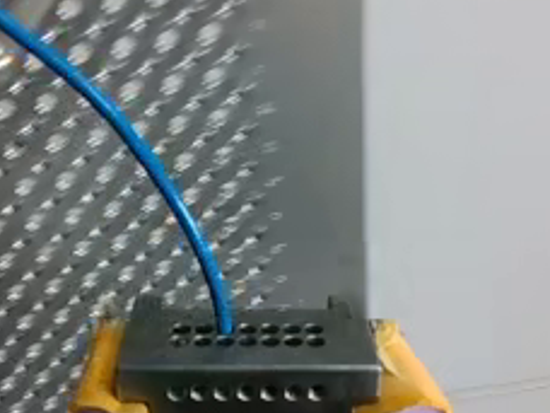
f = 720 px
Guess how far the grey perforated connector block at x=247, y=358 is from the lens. 114 millimeters
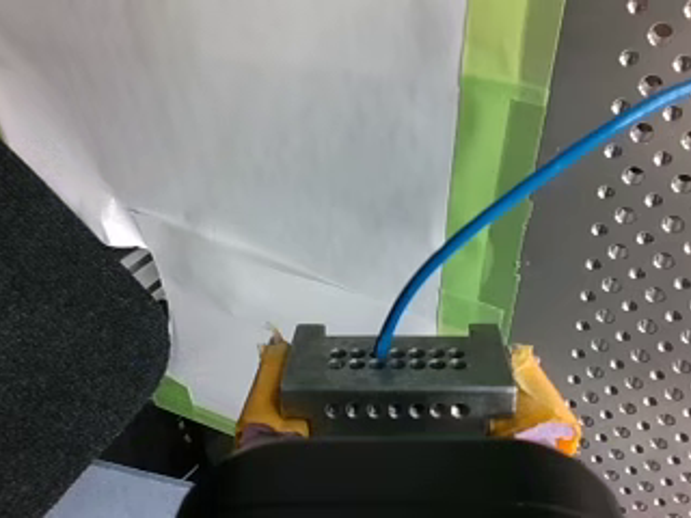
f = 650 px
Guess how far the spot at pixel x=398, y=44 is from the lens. 302 millimeters
